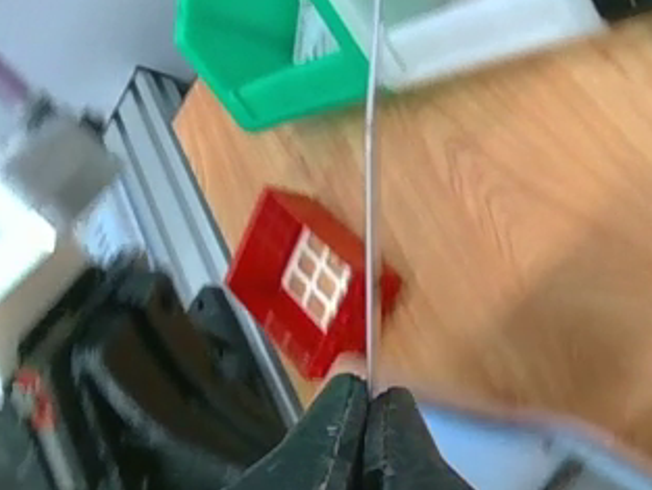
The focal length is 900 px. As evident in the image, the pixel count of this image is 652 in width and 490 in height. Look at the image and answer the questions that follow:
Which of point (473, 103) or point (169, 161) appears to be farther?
point (169, 161)

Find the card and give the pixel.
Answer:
(371, 253)

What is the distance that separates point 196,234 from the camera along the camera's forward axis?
0.610m

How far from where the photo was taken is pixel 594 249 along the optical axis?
367 mm

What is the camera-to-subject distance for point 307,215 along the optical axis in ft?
1.580

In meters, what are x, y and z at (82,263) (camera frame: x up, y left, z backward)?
(-0.006, 0.072, -0.274)

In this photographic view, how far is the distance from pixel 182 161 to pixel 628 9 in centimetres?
37.6

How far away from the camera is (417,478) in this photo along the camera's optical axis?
99mm

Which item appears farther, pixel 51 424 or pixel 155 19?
pixel 155 19

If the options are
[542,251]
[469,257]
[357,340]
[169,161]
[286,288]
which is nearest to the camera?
[542,251]

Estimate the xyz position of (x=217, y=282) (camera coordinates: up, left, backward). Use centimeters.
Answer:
(-2.5, 6.8, -58.5)

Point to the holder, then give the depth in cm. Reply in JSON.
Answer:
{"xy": [530, 466], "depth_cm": 28.6}

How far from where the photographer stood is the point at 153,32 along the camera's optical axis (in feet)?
2.236

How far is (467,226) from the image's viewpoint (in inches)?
16.67

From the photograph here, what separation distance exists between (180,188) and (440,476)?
1.816 ft

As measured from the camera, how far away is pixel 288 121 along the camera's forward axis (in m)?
0.547

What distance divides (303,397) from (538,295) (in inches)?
6.62

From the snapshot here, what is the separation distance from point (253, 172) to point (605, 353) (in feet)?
0.923

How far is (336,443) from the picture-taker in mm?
114
